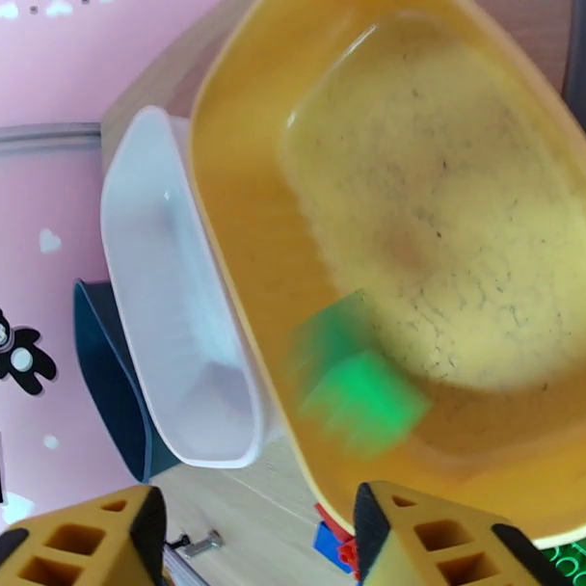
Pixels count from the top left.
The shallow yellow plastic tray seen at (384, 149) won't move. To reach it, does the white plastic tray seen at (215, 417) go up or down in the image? Up.
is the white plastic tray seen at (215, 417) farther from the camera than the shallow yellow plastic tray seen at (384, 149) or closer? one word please Farther.
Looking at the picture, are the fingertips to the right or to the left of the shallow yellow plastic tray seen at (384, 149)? Left.
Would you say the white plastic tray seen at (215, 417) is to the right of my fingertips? No.
